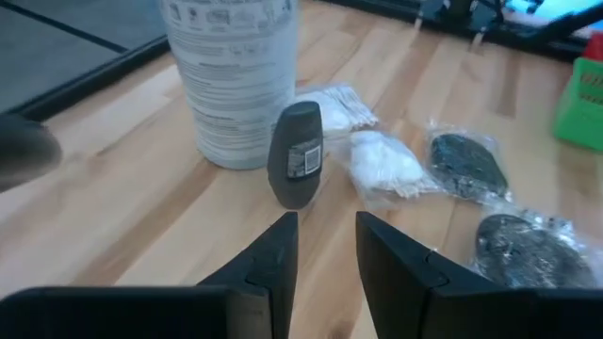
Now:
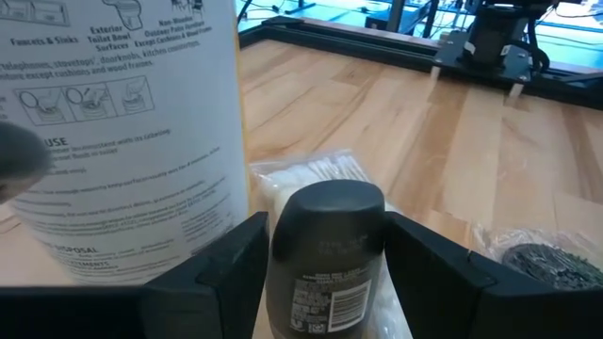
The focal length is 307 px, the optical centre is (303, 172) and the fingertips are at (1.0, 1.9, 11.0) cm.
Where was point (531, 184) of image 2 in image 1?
[468, 105]
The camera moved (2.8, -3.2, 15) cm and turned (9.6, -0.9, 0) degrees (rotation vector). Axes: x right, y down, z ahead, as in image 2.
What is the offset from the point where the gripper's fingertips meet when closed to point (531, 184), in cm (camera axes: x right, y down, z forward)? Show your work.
In image 1: (468, 105)
Lens distortion: small
With the camera's turn undone = (468, 105) rotated by (-9.6, 0.9, 0) degrees = (471, 157)
Disparity in x = 471 - 531 = -60 px
Pixels from centre = 471 - 303 = 168 px
Depth = (focal length * move right - pixels from centre * move ahead) / disparity = (307 * 2.8 - 168 * 15) / (-60) = (859.6 - 2520) / (-60) = -1660.4 / (-60) = 27.7 cm
Right of the camera: about 20.9 cm
Down from the camera: about 1.1 cm
Offset = (right, down, depth) - fingertips = (20.9, 1.1, 27.7) - (1.0, 1.9, 11.0) = (19.9, -0.8, 16.7) cm
Between the fingers? no
